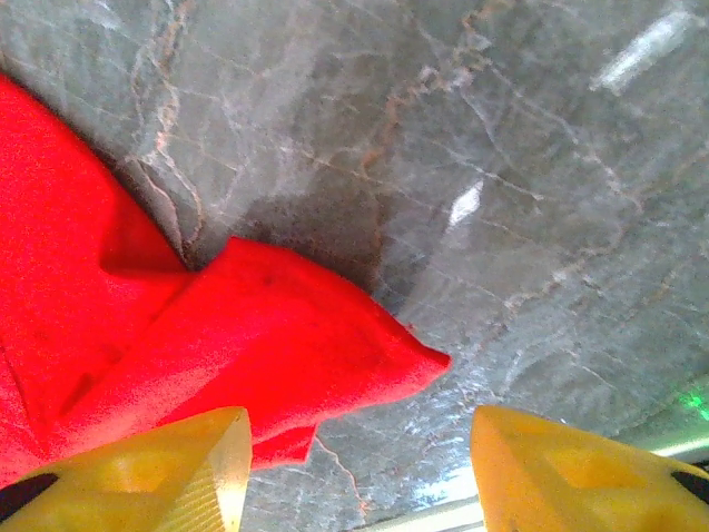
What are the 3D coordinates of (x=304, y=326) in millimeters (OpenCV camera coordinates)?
(-11, 14, 100)

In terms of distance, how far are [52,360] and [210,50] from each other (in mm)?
126

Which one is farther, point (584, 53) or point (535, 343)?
point (535, 343)

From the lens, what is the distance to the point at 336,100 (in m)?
0.088

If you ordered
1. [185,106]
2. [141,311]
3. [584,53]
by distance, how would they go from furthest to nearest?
[141,311] → [185,106] → [584,53]

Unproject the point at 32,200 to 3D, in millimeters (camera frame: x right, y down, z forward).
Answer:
(-84, -17, 113)

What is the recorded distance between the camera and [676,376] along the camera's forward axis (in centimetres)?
11.7

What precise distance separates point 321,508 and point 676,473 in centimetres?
19.1

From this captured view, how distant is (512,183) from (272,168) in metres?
0.054

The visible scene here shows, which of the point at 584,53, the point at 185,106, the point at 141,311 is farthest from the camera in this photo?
the point at 141,311

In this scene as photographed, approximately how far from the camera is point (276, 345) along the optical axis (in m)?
0.106

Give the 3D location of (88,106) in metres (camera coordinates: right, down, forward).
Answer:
(-0.061, -0.037, 0.100)

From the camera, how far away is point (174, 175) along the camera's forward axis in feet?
0.352

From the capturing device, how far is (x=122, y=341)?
0.433ft

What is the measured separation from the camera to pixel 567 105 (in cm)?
8.0

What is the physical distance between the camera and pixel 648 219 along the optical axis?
0.091 metres

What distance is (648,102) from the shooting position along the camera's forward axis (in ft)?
0.253

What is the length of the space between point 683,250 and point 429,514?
163 mm

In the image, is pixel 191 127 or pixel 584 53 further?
pixel 191 127

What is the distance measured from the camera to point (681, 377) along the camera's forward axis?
11.7 centimetres

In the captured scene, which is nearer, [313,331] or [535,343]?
[313,331]

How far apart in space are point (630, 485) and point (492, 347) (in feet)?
0.204

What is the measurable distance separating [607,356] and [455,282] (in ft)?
0.158
